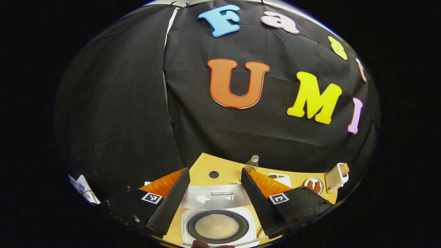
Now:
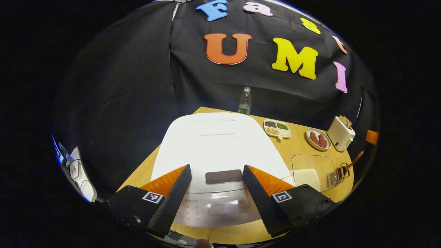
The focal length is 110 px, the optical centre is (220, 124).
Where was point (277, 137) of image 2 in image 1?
hidden
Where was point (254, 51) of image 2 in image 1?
[270, 91]
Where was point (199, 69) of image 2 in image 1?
[201, 109]
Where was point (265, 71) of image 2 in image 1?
[277, 117]
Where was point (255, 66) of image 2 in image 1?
[267, 111]
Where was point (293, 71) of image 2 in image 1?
[309, 116]
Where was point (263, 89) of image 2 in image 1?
[271, 138]
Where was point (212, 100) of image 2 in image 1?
[216, 149]
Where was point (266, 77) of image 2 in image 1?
[277, 125]
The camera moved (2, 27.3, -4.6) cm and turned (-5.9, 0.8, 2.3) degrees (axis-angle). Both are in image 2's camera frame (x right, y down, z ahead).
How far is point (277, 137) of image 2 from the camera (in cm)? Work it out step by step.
In image 1: hidden, so can't triangulate
Depth: about 45.4 cm
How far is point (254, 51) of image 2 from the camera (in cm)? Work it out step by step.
In image 1: (270, 91)
Lens distortion: too large to triangulate
Depth: about 52.0 cm
